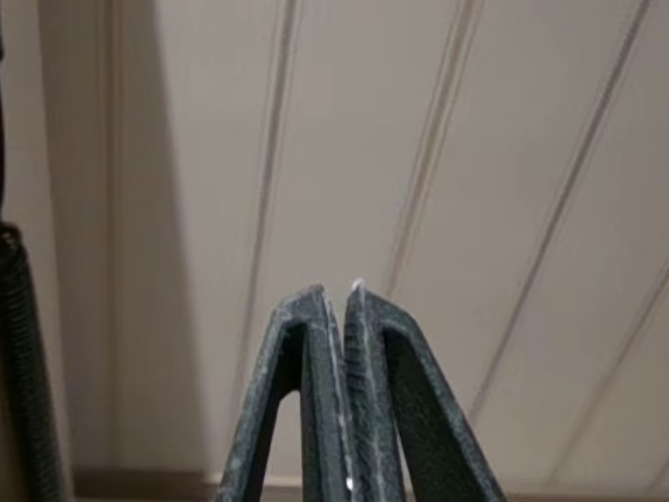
Q1. How far is the point at column 581, row 149 from where the picture was taken?
A1. Somewhere near 74.1 centimetres.

Q2. Compare the depth of the point at column 185, row 168 and the point at column 119, row 358; which is closer to the camera?
A2. the point at column 185, row 168

Q3. How far into the scene is the point at column 269, row 62, counting from the camera?
A3. Its depth is about 68.0 centimetres.

Q4. what is distance of the point at column 46, row 104 to the camera
A4. That's 67.5 centimetres.

Q5. From where this photo was taken, how far away is the point at column 492, row 105?
A5. It's about 71.4 centimetres away.

Q6. How far is the point at column 387, row 198 from me, looking through this camera?
A6. Looks like 77.0 centimetres.

Q7. Compute the norm of the vector from the point at column 185, row 168 to the point at column 387, row 198.
A7. Best guess: 17.1 centimetres.

